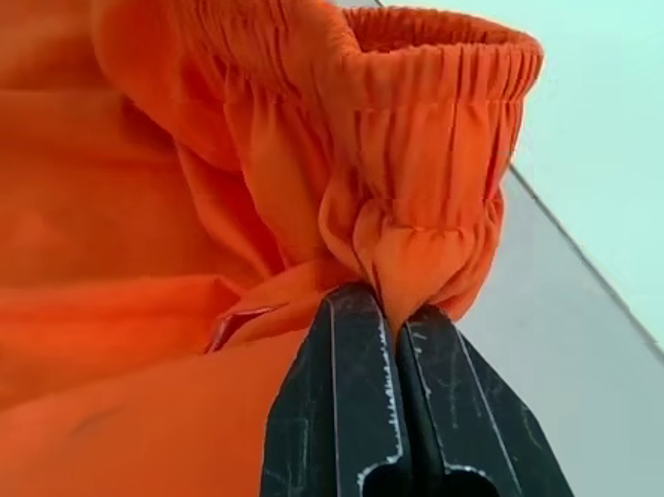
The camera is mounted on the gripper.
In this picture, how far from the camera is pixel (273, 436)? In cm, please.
6.2 cm
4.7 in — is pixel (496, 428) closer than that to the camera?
yes
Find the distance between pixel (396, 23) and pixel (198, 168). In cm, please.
9.3 cm
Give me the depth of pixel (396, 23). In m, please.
0.107 m
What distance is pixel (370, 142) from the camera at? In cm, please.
8.3 cm
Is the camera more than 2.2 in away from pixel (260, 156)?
yes
